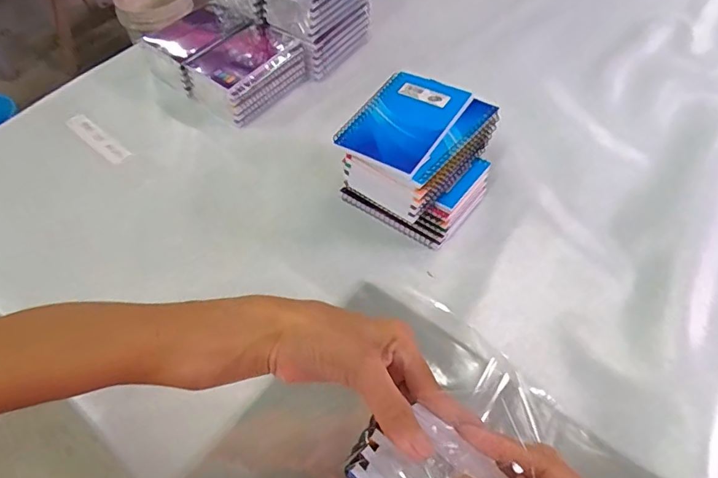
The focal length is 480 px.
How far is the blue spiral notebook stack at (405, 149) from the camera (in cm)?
49.9
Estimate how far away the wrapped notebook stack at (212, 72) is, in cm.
68.3
